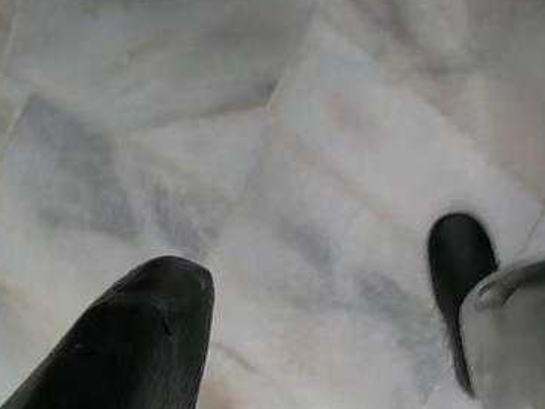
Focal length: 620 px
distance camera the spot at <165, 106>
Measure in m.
~0.681 meters
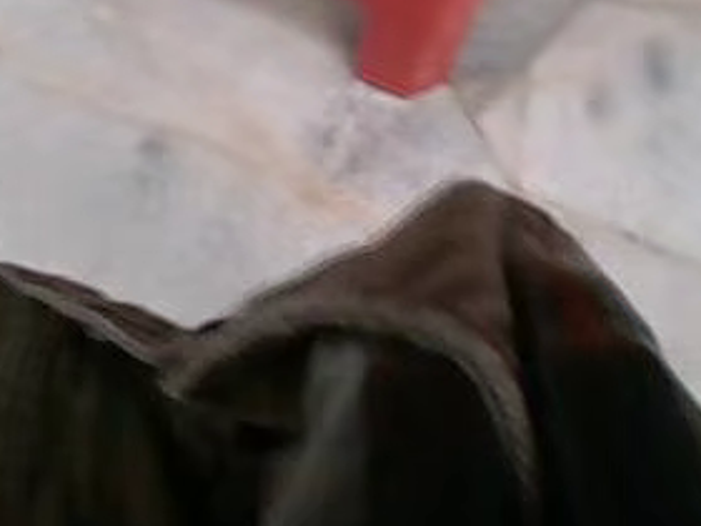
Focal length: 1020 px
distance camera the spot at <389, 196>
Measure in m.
~0.669 meters
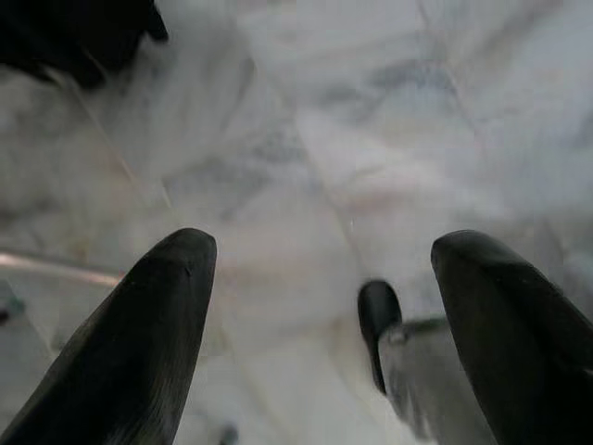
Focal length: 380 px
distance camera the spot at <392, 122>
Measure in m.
~0.652 meters
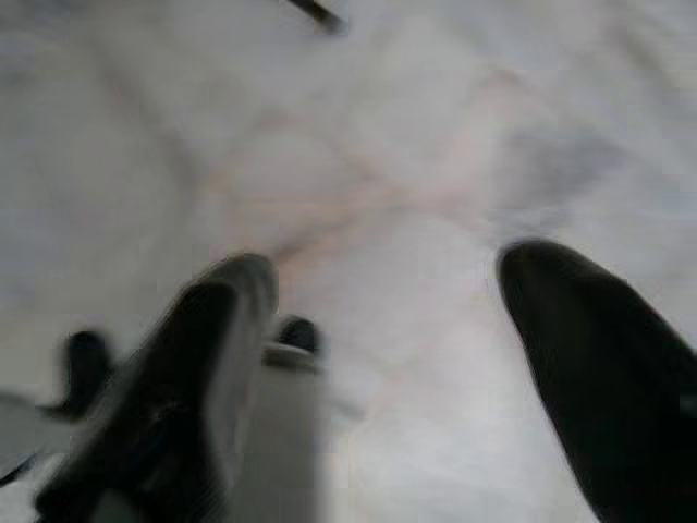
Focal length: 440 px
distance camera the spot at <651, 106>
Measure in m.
~0.754 meters
